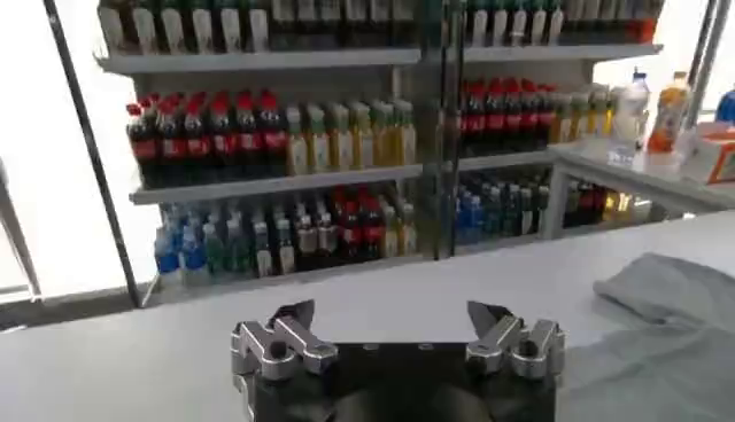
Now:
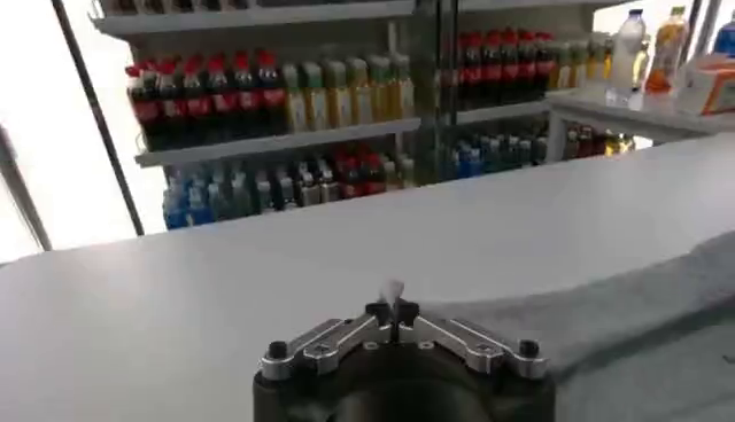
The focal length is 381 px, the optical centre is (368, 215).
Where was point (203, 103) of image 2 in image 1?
[203, 144]
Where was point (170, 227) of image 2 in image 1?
[161, 271]
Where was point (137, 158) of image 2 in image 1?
[131, 196]
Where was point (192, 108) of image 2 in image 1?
[191, 148]
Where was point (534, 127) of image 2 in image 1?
[535, 175]
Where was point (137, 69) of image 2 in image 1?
[138, 107]
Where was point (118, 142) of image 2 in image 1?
[115, 173]
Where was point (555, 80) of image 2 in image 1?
[556, 132]
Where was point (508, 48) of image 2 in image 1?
[511, 99]
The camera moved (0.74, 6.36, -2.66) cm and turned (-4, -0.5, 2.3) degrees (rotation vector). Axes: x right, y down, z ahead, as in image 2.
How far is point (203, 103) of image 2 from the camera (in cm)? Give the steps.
Same point in image 1: (203, 144)
Lens distortion: small
Corrected for the turn = (203, 144) rotated by (4, 0.5, -2.3) degrees = (201, 123)
Disparity in y = 123 - 103 = 20 px
Pixels from centre = 123 - 215 = -92 px
Depth = (focal length * move down - pixels from centre * move ahead) / disparity = (381 * 6.36 - (-92) * (-2.66)) / 20 = (2423.16 - 244.72) / 20 = 2178.44 / 20 = 108.9 cm
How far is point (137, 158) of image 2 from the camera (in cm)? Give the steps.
Same point in image 1: (131, 196)
Lens distortion: small
Corrected for the turn = (131, 196) rotated by (4, 0.5, -2.3) degrees = (133, 179)
Disparity in y = 179 - 158 = 21 px
Pixels from centre = 179 - 215 = -36 px
Depth = (focal length * move down - pixels from centre * move ahead) / disparity = (381 * 6.36 - (-36) * (-2.66)) / 21 = (2423.16 - 95.76) / 21 = 2327.4 / 21 = 110.8 cm
